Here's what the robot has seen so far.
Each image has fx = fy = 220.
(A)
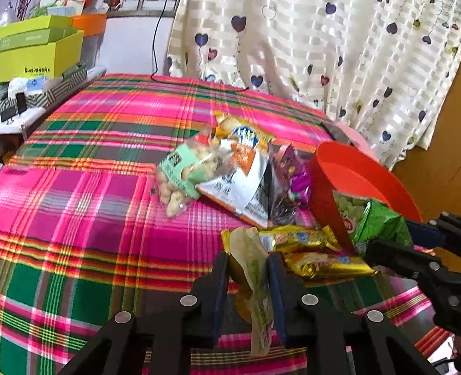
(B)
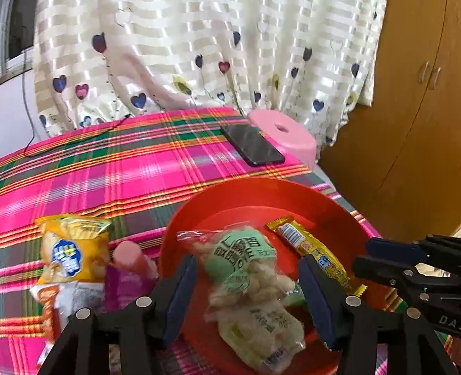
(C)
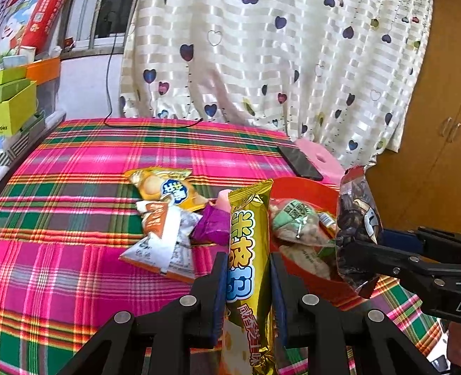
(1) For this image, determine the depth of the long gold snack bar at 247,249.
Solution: The distance from the camera to the long gold snack bar at 247,249 is 11.0 cm.
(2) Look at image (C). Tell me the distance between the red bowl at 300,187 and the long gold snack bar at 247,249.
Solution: The red bowl at 300,187 and the long gold snack bar at 247,249 sit about 29.8 cm from each other.
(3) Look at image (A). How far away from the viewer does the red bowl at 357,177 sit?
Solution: The camera sees the red bowl at 357,177 at a depth of 37.3 cm.
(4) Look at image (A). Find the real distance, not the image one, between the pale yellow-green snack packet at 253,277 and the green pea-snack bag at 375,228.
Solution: In the real scene, the pale yellow-green snack packet at 253,277 and the green pea-snack bag at 375,228 are separated by 8.4 cm, point to point.
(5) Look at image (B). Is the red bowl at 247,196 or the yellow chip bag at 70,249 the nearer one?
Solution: In the depth comparison of the red bowl at 247,196 and the yellow chip bag at 70,249, the closer one is the yellow chip bag.
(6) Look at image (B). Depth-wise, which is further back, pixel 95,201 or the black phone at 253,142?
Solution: As for pixel 95,201 and the black phone at 253,142, the farther away is the black phone at 253,142.
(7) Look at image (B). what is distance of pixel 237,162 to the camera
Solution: The camera sees pixel 237,162 at a depth of 38.3 cm.
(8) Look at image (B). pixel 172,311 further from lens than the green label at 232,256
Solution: no
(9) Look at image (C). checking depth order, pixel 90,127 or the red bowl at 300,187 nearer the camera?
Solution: Between pixel 90,127 and the red bowl at 300,187, the one more in the foreground is the red bowl at 300,187.
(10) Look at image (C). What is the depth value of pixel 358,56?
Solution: The depth of pixel 358,56 is 64.8 cm.
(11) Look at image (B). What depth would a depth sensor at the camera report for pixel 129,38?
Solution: The image puts pixel 129,38 at a depth of 39.8 cm.
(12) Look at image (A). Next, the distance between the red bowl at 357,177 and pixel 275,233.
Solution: Measured point to point, the red bowl at 357,177 and pixel 275,233 are 27.7 cm apart.
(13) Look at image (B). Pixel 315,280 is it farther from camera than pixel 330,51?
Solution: no
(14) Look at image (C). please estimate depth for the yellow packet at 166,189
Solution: The camera depth at the yellow packet at 166,189 is 28.3 cm.
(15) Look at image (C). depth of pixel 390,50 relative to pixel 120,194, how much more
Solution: How much farther pixel 390,50 is than pixel 120,194 from the camera: 27.7 cm.
